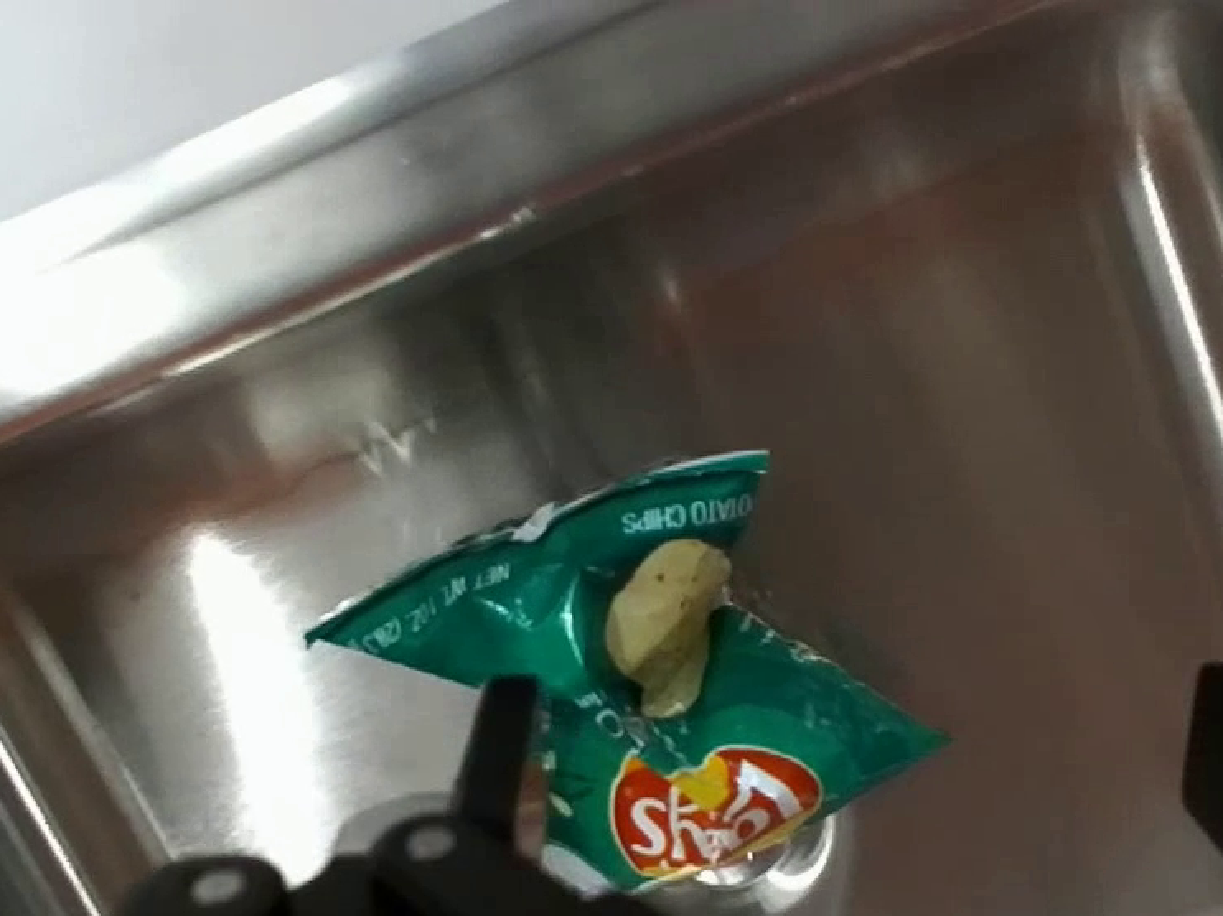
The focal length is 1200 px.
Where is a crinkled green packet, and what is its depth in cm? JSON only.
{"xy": [689, 788], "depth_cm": 29.2}
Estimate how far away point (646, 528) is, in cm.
27.7
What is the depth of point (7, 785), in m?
0.342
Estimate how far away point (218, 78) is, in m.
0.224
